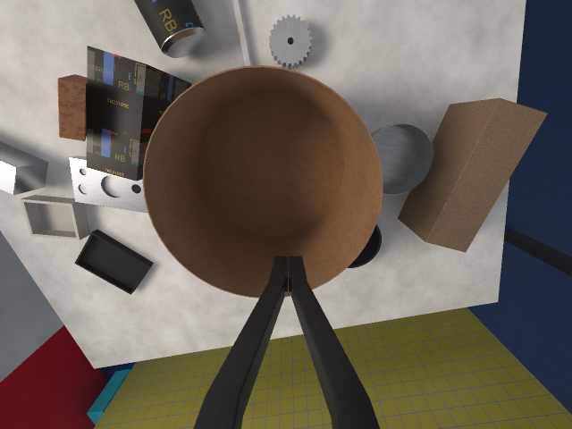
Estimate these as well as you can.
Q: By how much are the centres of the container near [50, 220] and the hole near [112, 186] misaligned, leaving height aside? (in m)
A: 0.108
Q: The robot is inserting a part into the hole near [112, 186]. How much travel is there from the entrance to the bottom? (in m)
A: 0.006
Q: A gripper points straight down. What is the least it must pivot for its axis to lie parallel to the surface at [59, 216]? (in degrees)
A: 90
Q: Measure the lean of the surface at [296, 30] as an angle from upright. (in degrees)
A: 90
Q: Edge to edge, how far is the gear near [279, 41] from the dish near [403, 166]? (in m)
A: 0.118
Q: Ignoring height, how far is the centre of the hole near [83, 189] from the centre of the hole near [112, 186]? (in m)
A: 0.041
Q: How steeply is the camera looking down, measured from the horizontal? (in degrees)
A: 70
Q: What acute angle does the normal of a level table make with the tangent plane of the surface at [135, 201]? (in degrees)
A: 90
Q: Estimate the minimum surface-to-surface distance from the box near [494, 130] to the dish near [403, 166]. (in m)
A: 0.007
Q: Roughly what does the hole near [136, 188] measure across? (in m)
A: 0.013
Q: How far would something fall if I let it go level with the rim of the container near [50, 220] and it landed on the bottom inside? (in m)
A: 0.017
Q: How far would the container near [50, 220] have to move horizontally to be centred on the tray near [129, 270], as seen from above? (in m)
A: 0.101
